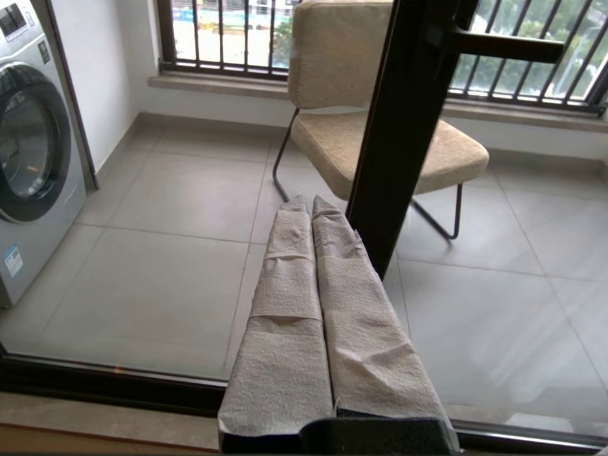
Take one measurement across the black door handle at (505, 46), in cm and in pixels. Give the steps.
Real size ≈ 13.1 cm
Endpoints: (427, 33), (561, 57)
Size in pixels = √((561 - 427)² + (57 - 33)²) = 136 px
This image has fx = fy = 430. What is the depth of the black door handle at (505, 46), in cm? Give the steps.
Depth = focal length × real size / size in pixels = 430 × 13.1 / 136 = 41.4 cm
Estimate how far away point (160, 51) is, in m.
2.142
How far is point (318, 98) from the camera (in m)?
1.699
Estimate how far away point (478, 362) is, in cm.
137.5
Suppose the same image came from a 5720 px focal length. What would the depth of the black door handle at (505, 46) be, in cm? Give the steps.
Depth = focal length × real size / size in pixels = 5720 × 13.1 / 136 = 551.0 cm
